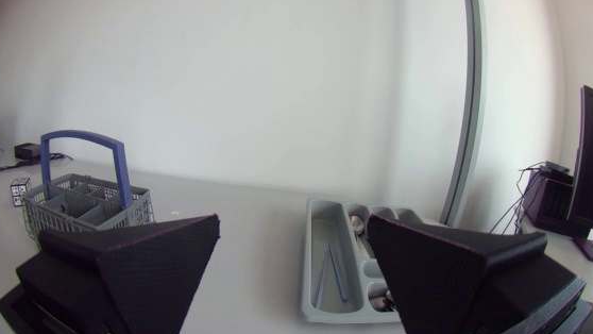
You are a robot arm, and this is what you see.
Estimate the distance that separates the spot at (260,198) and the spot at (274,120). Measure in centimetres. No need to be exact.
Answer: About 25 centimeters apart.
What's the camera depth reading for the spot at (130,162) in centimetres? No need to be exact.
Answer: Estimated at 77 centimeters.
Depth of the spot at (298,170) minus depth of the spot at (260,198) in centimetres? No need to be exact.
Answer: By about 11 centimeters.
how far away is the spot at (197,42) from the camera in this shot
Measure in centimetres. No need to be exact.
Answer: I'd estimate 69 centimeters.
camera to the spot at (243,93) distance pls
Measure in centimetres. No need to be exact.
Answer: It's about 75 centimeters away.
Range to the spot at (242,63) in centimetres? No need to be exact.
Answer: I'd say 72 centimeters.
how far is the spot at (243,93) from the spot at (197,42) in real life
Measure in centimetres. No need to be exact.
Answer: Roughly 25 centimeters in a straight line.
